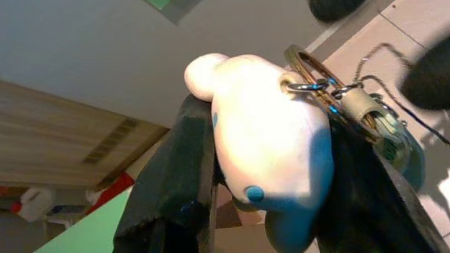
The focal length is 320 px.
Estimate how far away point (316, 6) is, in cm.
9.5
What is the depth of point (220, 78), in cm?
7.7
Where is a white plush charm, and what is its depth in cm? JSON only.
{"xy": [273, 135], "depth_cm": 6.4}
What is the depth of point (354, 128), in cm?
7.4
